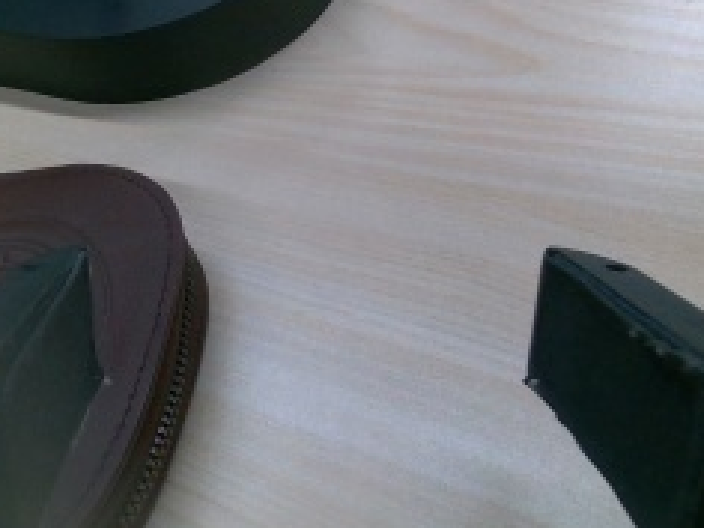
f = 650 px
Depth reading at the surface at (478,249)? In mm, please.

177mm

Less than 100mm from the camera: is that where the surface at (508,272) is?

no

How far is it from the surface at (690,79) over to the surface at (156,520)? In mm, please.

190mm

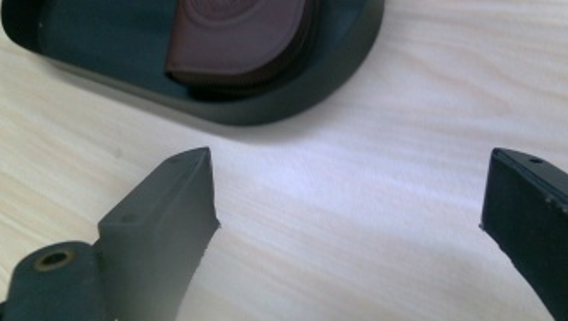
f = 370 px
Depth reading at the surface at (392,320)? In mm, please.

157mm

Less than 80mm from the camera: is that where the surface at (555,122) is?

no

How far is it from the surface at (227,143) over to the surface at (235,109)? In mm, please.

30mm

